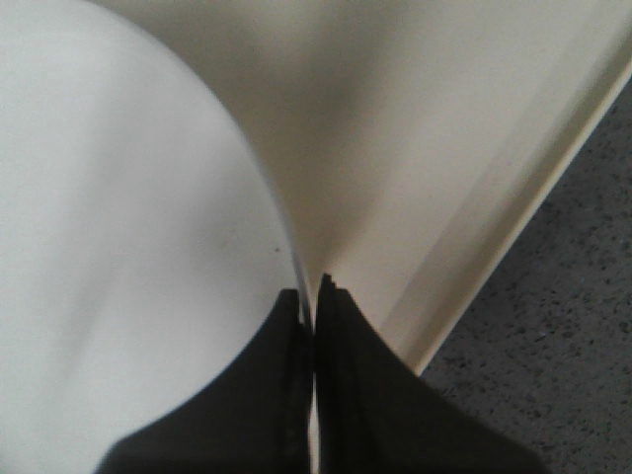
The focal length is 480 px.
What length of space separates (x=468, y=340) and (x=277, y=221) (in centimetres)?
8.2

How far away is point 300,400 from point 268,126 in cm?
10.8

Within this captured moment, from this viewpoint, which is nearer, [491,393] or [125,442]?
[125,442]

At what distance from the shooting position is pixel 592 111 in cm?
15.5

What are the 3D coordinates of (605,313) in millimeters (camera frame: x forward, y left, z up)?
(168, -99, -34)

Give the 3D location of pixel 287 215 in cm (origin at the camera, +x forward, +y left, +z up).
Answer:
(17.5, 1.0, 0.0)

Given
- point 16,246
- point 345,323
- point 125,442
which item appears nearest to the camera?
point 125,442

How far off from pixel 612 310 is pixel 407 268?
7.0cm

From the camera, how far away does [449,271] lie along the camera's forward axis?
0.17 metres

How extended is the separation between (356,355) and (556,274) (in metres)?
0.11

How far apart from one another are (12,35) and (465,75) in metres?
0.15

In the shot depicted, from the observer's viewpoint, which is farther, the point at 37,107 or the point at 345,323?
the point at 37,107

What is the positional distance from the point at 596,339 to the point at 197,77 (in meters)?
0.17

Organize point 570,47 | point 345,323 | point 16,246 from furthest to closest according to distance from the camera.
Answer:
point 16,246
point 570,47
point 345,323

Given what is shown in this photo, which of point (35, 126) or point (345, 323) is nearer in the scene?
point (345, 323)

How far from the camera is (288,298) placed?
119 millimetres

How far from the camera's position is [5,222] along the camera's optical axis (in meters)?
0.18

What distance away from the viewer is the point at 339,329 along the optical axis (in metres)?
0.10

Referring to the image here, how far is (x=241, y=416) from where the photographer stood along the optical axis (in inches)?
2.61

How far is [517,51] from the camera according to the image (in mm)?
159

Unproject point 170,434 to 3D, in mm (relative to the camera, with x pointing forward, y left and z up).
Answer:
(61, 18, -27)

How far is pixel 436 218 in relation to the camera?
0.557ft

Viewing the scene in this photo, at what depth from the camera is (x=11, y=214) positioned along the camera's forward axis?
17.7 centimetres
